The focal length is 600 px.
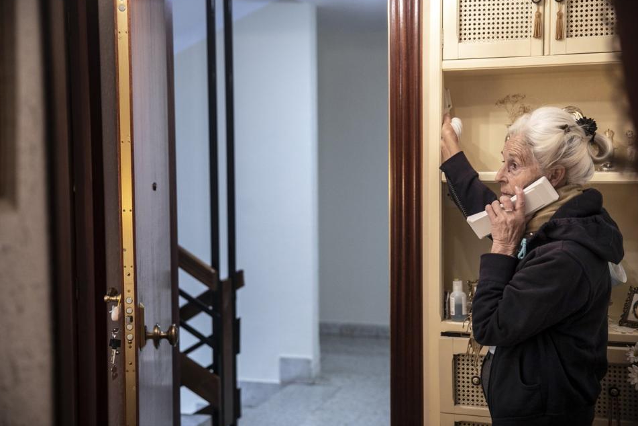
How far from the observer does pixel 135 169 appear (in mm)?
1506

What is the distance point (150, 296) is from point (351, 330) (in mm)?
3828

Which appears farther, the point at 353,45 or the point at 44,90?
the point at 353,45

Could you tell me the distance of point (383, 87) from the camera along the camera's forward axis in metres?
4.99

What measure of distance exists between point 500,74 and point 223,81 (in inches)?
97.7

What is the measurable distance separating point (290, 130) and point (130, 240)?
2.77 m

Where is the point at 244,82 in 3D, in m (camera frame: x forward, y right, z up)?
(4.20, -0.52, 0.91)

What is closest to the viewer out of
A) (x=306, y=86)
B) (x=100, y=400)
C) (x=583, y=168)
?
(x=583, y=168)

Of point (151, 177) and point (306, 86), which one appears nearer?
point (151, 177)

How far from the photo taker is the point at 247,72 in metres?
4.18

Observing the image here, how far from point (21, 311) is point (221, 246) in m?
2.82

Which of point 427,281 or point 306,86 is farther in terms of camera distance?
point 306,86

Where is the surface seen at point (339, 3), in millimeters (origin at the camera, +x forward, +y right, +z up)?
(4116, 142, 1430)

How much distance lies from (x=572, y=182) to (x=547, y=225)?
0.17 metres

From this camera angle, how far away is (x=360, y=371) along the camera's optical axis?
446cm

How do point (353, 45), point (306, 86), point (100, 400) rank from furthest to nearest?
point (353, 45)
point (306, 86)
point (100, 400)

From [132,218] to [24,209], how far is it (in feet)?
1.98

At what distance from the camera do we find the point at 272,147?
13.7 feet

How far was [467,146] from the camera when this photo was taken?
211 cm

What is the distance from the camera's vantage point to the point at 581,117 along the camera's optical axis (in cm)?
177

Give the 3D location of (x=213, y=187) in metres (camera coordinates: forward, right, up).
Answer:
(2.90, -0.51, 0.12)

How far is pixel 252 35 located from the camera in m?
4.17

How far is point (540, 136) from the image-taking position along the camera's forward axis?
1552 mm
